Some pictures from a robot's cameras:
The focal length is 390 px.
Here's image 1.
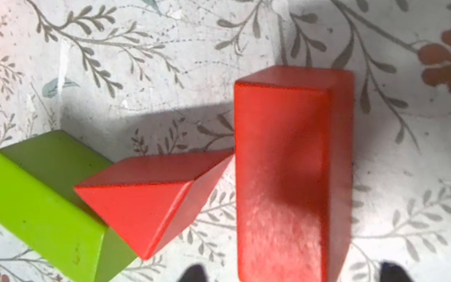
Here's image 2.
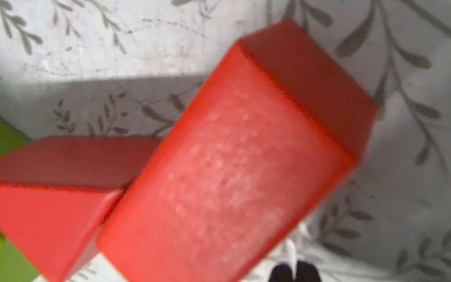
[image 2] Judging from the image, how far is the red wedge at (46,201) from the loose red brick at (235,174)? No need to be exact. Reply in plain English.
5 centimetres

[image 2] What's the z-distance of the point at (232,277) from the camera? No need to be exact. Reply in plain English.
Depth: 9 centimetres.

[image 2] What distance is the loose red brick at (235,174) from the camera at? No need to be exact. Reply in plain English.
The loose red brick at (235,174) sits about 8 centimetres away.

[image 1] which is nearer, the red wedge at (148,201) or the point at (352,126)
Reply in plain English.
The point at (352,126), I think.

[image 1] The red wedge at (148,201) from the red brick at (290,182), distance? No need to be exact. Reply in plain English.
approx 5 centimetres

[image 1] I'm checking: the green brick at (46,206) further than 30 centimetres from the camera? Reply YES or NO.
NO

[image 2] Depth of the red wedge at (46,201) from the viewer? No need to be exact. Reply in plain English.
About 11 centimetres from the camera.

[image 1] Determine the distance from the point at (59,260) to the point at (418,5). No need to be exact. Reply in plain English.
About 16 centimetres, straight-line.

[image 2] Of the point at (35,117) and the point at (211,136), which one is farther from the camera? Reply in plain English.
That's the point at (35,117).

